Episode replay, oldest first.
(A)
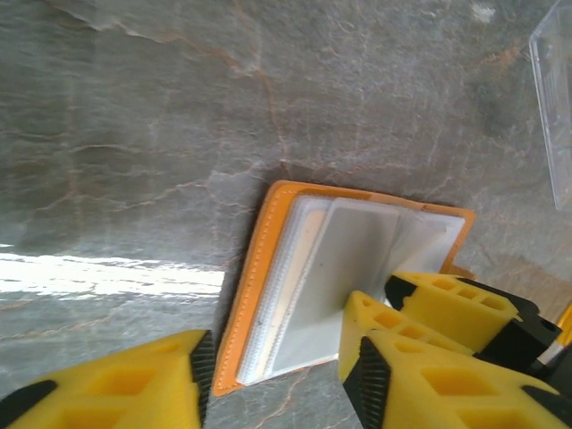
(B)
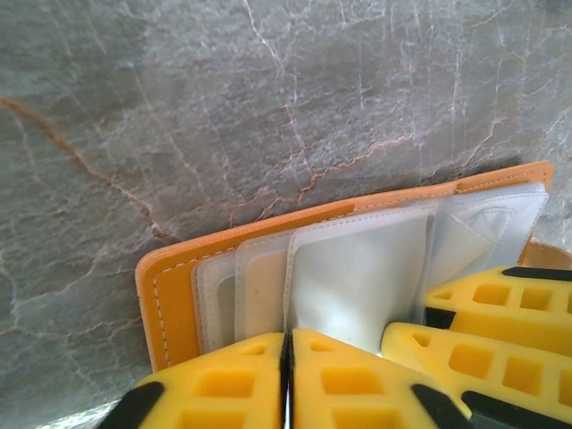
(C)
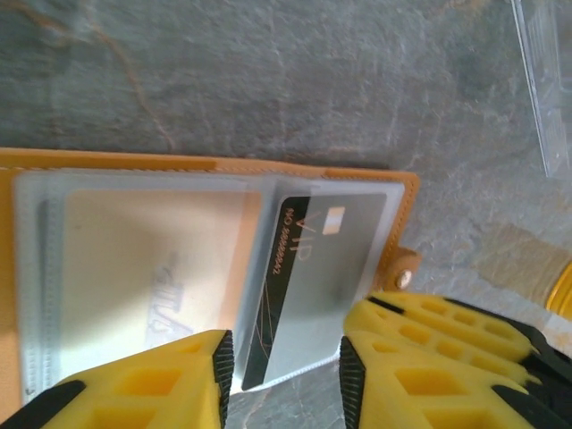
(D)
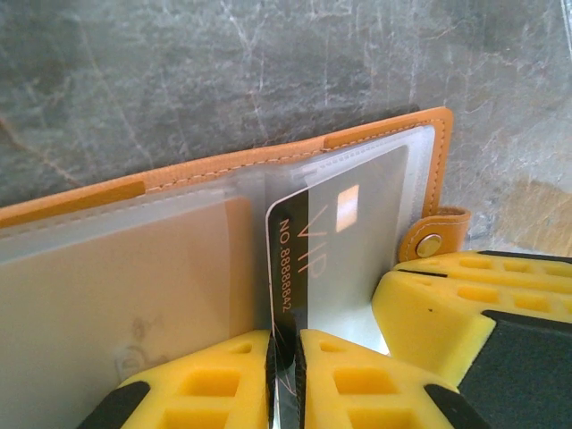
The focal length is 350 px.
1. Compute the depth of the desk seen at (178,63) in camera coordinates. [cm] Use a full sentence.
From where the picture was taken, the desk seen at (178,63) is about 6.3 centimeters away.
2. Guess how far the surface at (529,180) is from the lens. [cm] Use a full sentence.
Relative to the camera, the surface at (529,180) sits at a depth of 21.1 centimeters.
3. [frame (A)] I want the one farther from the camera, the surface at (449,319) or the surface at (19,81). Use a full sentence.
Between the surface at (449,319) and the surface at (19,81), the one lying at greater depth is the surface at (449,319).
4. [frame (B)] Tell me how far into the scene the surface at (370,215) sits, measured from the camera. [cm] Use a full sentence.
By my estimate, the surface at (370,215) is 9.7 centimeters from the camera.
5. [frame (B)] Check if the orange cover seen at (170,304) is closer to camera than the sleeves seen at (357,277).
Yes.
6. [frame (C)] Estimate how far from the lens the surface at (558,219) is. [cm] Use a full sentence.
The distance between the lens and the surface at (558,219) is 35.8 centimeters.
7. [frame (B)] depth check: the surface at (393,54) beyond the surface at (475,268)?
No.
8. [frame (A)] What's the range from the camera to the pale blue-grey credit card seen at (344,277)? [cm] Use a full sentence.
In camera coordinates, the pale blue-grey credit card seen at (344,277) has a depth of 17.2 centimeters.
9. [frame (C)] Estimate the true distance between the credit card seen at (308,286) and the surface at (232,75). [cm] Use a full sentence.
The estimated distance from the surface at (232,75) to the credit card seen at (308,286) is 8.2 centimeters.
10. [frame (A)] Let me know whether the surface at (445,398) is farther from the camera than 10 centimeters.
No.
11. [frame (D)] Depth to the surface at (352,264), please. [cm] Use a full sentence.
Measured from the camera, the surface at (352,264) is 10.1 centimeters away.
